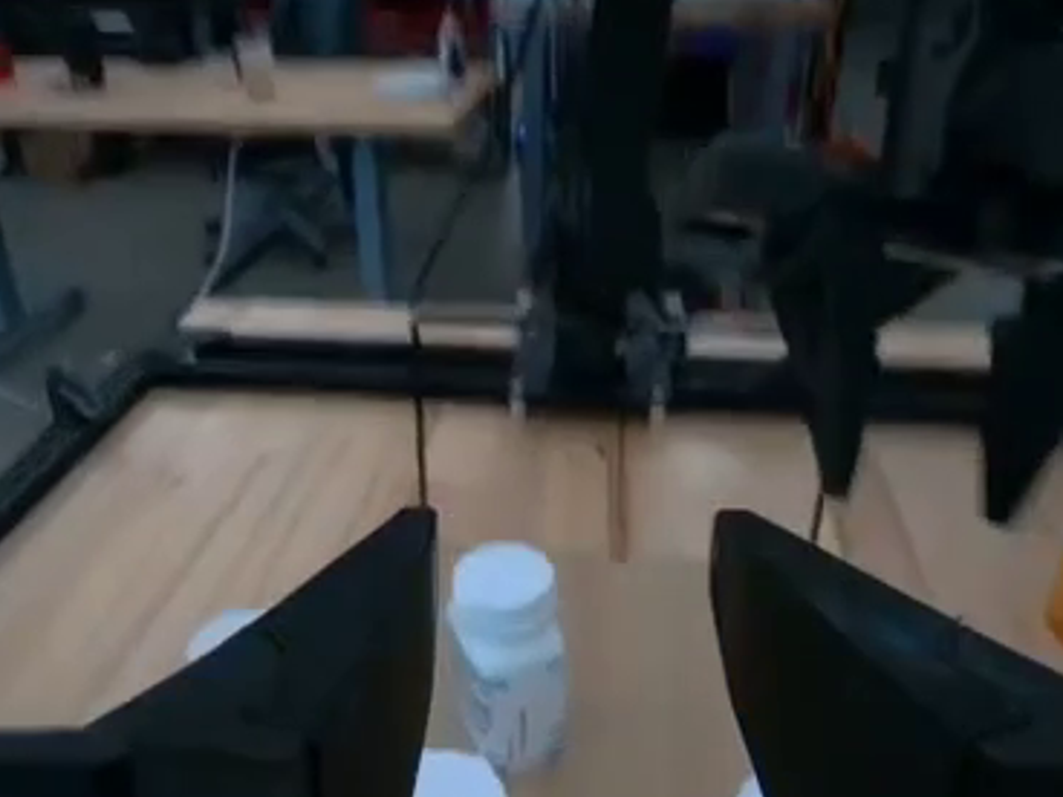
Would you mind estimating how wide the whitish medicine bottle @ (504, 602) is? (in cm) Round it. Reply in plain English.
Something like 4 cm.
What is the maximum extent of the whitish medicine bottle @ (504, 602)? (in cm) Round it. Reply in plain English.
9 cm, roughly.
